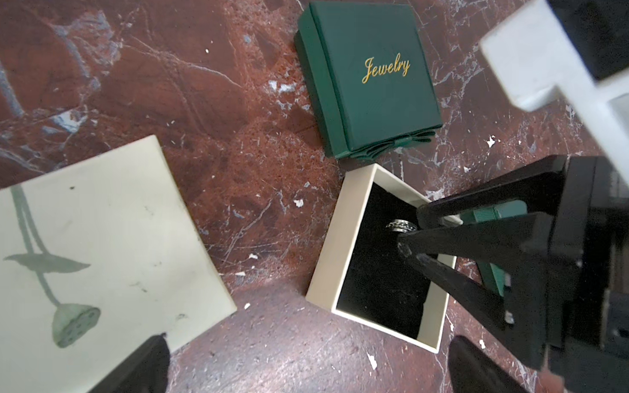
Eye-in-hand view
Of point column 29, row 188 and point column 481, row 162, the one in front from the camera's view is point column 29, row 188.
Between point column 73, row 259 and point column 443, row 337, the one closer to the camera is point column 73, row 259.
Looking through the camera, point column 284, row 165 is about 18.4cm away.
Point column 29, row 188 and point column 73, row 259 are 3.0cm apart.
